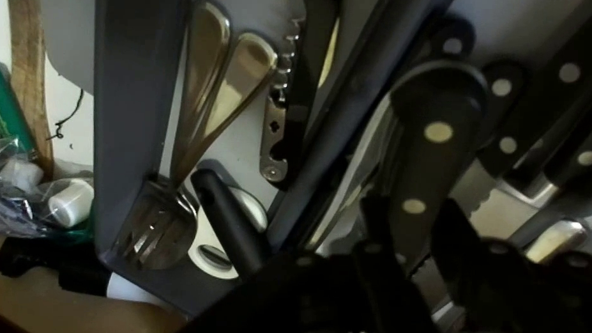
Input: Tell me the distance from the viewpoint to the knife located at x=433, y=162.
[1] 28.2 centimetres [2] 14.0 centimetres [3] 6.9 centimetres [4] 3.4 centimetres
Output: [2] 14.0 centimetres
Input: Let me know the depth of the spot at x=177, y=268.
[1] 37.3 centimetres [2] 70.0 centimetres
Output: [1] 37.3 centimetres
Input: Measure how far the knife located at x=433, y=162 and the spot at x=226, y=110 are from each other.
[1] 15.3 centimetres [2] 5.2 centimetres [3] 3.0 centimetres [4] 8.9 centimetres
Output: [1] 15.3 centimetres
Input: Using depth, how far is the spot at x=73, y=9 from the spot at x=27, y=4?
[1] 7.5 centimetres [2] 5.1 centimetres [3] 11.1 centimetres
Output: [2] 5.1 centimetres
Input: How far is the spot at x=226, y=110 from where the picture was taken?
[1] 26.7 centimetres [2] 18.8 centimetres [3] 37.7 centimetres
Output: [1] 26.7 centimetres
Input: Compute the depth of the spot at x=324, y=81 in camera coordinates.
[1] 23.2 centimetres [2] 45.0 centimetres
Output: [1] 23.2 centimetres
Input: Compared with the spot at x=27, y=4, is the spot at x=327, y=128 farther from the camera?
[1] Yes [2] No
Output: [2] No
Input: How far does the camera sit from the spot at x=73, y=9?
[1] 27.0 centimetres [2] 17.2 centimetres [3] 42.4 centimetres
Output: [1] 27.0 centimetres
